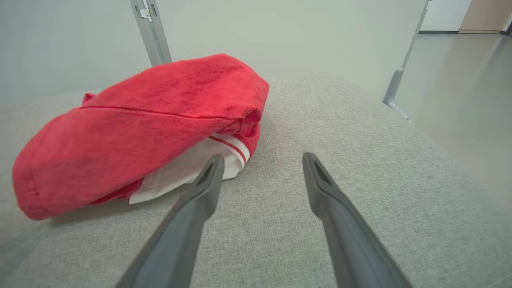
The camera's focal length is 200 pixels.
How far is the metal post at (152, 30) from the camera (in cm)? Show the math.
Physical span ≈ 7.7 cm
Endpoints: (140, 33), (162, 28)
Apparent span = √((162 − 140)² + (33 − 28)²) = 23 px
Distance = focal length × physical span / apparent span = 200 × 7.7 / 23 = 67.0 cm
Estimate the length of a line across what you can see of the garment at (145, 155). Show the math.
Physical span ≈ 10.8 cm
Endpoints: (126, 79), (156, 197)
Apparent span = √((156 − 126)² + (197 − 79)²) = 122 px
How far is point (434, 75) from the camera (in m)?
1.53
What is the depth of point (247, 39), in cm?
70.9
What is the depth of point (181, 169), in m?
0.20
